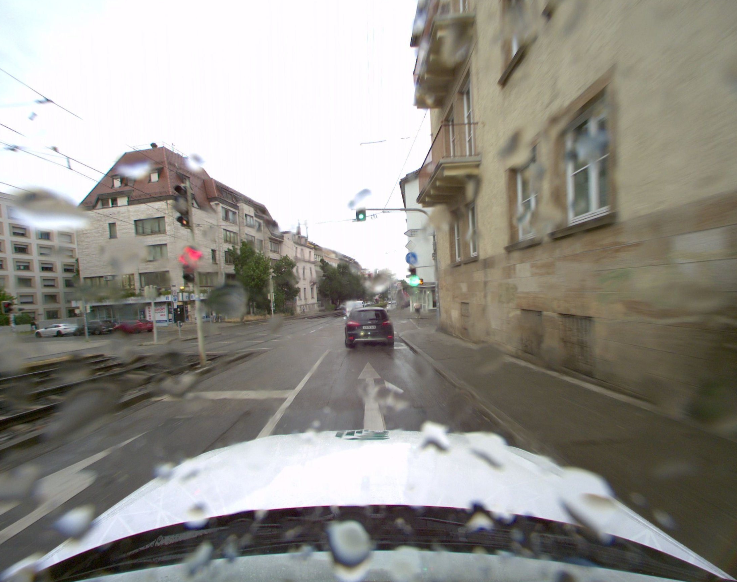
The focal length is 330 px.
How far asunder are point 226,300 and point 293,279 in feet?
37.8

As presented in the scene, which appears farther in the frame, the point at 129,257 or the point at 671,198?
the point at 129,257

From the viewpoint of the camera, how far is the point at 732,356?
319 cm

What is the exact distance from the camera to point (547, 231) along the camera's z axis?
6238 mm

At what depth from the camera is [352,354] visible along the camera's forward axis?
10.2m

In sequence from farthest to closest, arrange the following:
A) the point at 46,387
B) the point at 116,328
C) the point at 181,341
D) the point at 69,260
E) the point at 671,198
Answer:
the point at 69,260, the point at 116,328, the point at 181,341, the point at 46,387, the point at 671,198

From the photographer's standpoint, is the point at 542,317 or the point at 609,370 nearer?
the point at 609,370

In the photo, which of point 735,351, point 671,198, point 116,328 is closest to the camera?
point 735,351

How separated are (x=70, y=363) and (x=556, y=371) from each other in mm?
15419

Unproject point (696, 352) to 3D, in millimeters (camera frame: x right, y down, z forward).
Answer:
(3453, 646, 3518)

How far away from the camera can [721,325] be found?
10.7 feet

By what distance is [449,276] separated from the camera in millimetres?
13127

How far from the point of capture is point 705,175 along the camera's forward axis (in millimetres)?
3435

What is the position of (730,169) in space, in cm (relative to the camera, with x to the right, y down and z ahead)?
(337, -111, 321)

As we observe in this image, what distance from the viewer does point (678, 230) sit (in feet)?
12.1

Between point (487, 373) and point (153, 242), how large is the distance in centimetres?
4282

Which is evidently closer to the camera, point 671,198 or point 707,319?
point 707,319

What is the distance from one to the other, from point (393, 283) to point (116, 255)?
1386 inches

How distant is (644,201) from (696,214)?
2.29 ft

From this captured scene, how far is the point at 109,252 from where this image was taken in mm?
38988

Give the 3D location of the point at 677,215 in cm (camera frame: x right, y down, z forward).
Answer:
(336, -81, 371)

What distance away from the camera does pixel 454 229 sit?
42.1 feet

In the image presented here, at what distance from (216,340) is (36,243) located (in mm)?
61210
